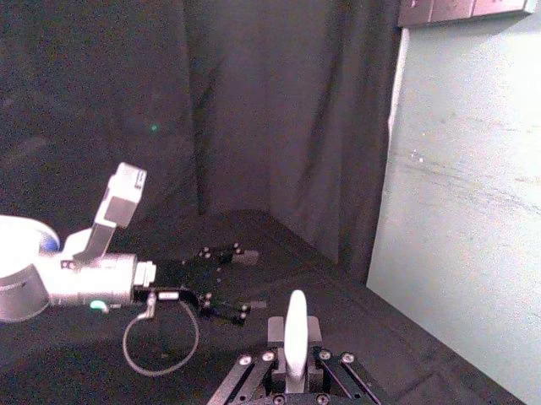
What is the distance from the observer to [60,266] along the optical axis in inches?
13.43

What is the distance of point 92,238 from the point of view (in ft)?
1.026

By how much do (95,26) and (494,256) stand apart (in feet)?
3.001

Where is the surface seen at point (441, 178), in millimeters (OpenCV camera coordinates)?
(391, -56, 753)

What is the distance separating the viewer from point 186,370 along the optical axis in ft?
1.351

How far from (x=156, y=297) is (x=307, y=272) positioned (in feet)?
1.060

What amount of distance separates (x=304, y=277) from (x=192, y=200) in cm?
36.7

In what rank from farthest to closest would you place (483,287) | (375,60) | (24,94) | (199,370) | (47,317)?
(375,60) > (483,287) > (24,94) > (47,317) > (199,370)

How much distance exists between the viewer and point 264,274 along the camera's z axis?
61.8 cm

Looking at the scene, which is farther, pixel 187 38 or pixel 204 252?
pixel 187 38

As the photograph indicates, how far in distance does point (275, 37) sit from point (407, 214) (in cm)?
53.4

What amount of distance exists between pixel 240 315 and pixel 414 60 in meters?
0.712

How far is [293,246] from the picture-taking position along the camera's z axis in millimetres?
725

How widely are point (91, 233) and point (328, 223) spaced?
28.22 inches

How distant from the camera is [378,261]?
3.128ft

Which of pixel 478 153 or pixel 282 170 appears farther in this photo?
pixel 282 170

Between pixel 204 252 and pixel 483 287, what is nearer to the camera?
pixel 204 252

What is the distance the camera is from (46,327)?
1.537ft

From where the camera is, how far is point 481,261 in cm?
70.0

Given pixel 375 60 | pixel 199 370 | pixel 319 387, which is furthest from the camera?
pixel 375 60

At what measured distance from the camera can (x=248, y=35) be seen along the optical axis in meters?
0.728

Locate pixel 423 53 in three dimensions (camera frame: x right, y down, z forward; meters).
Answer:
(0.349, -0.340, 0.747)

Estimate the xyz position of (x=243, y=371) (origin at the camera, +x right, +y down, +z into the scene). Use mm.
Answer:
(-9, 61, 119)
